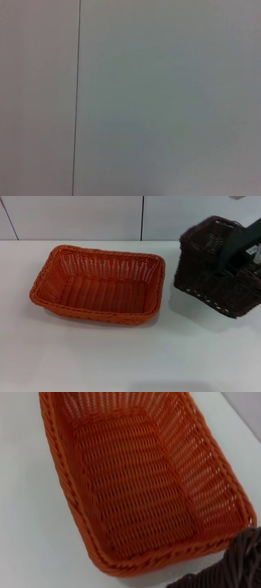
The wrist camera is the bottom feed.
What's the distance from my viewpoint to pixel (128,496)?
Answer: 0.432 m
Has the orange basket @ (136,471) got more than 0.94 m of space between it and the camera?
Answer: no
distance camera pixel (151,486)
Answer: 0.446 m
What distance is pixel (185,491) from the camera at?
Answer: 0.446 m
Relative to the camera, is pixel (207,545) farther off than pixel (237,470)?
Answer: no
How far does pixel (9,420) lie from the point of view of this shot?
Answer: 0.474 m
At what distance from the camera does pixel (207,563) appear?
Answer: 0.416 m
